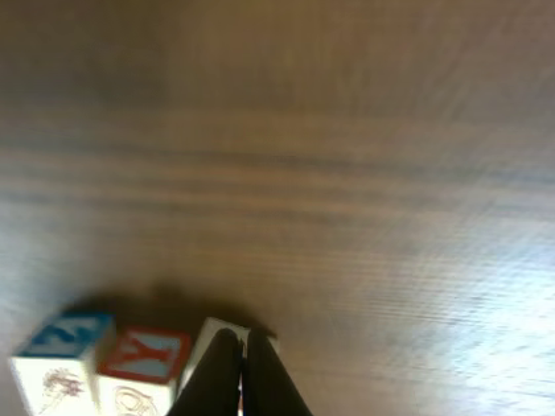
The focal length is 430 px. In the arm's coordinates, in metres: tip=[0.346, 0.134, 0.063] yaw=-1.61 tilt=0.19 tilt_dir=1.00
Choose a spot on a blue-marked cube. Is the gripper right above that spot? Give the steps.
Blue-marked cube: at (53, 361)
Spot straight below the gripper: (271, 222)
Error right in the image ≈ -0.083 m
Error up in the image ≈ -0.055 m
Image right, in the arm's axes = (cos(yaw), sin(yaw)) = (cos(-1.61), sin(-1.61)) = (-0.039, -0.999)
Image up, in the arm's axes = (-sin(yaw), cos(yaw)) = (0.999, -0.039)
Move = error right · image right + error up · image up = -0.083 · (-0.039, -0.999) + (-0.055) · (0.999, -0.039) = (-0.052, 0.085) m
Target = tip + move = (0.346, 0.134) + (-0.052, 0.085) = (0.294, 0.219) m
Length of the move = √((-0.052)² + 0.085²) = 0.100 m
Lined up (within 0.02 m)? 0.100 ≥ 0.02, so no
